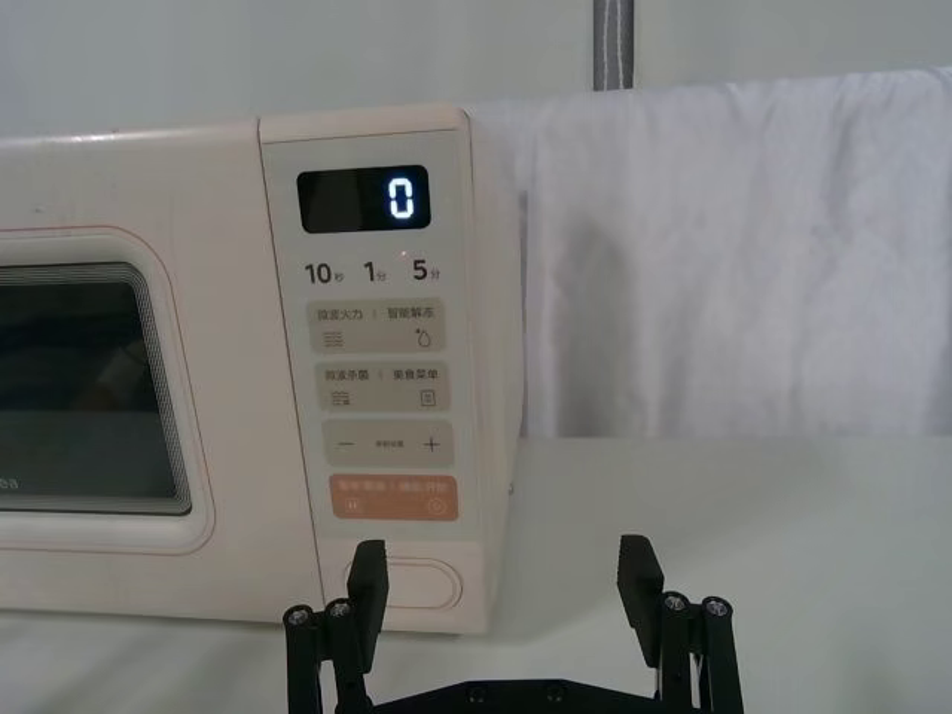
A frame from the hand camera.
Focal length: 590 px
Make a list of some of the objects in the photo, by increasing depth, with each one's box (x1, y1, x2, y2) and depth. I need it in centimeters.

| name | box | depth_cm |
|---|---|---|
| white microwave oven | [0, 106, 522, 632] | 25.2 |
| white cloth curtain | [473, 70, 952, 437] | 53.9 |

